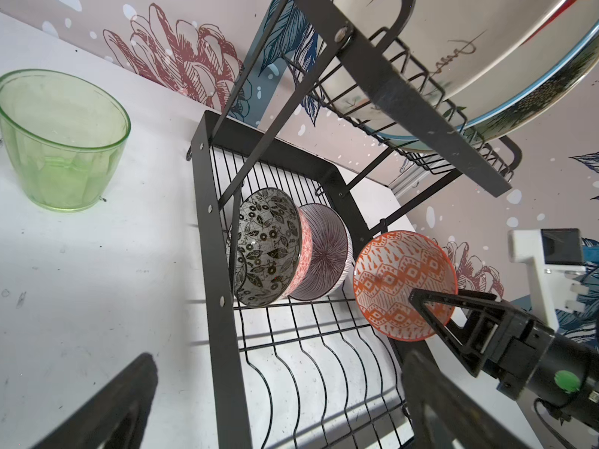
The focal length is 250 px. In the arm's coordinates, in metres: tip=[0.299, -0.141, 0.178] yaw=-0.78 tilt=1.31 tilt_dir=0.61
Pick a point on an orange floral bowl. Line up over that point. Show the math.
Orange floral bowl: pixel (403, 262)
Spot straight below the gripper: (153, 431)
Offset right in the image ≈ 0.225 m
Offset up in the image ≈ 0.159 m
Image right, in the arm's axes = (cos(yaw), sin(yaw)) = (cos(-0.78), sin(-0.78)) = (0.711, -0.703)
Image up, in the arm's axes = (-sin(yaw), cos(yaw)) = (0.703, 0.711)
Move = offset right × image right + offset up × image up = 0.225 × (0.711, -0.703) + 0.159 × (0.703, 0.711) = (0.272, -0.045) m
Target = tip + move = (0.299, -0.141) + (0.272, -0.045) = (0.571, -0.186) m
Distance to move = √(0.272² + (-0.045)²) = 0.276 m
Lined up to begin with (within 0.02 m)? 0.276 ≥ 0.02, so no
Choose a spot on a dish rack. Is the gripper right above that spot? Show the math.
Dish rack: pixel (305, 367)
Spot straight below the gripper: (153, 431)
Offset right in the image ≈ 0.150 m
Offset up in the image ≈ 0.064 m
Image right, in the arm's axes = (cos(yaw), sin(yaw)) = (cos(-0.78), sin(-0.78)) = (0.711, -0.703)
Image up, in the arm's axes = (-sin(yaw), cos(yaw)) = (0.703, 0.711)
Move = offset right × image right + offset up × image up = 0.150 × (0.711, -0.703) + 0.064 × (0.703, 0.711) = (0.152, -0.060) m
Target = tip + move = (0.299, -0.141) + (0.152, -0.060) = (0.451, -0.201) m
Distance to move = √(0.152² + (-0.060)²) = 0.163 m
Lined up (within 0.02 m)? 0.163 ≥ 0.02, so no
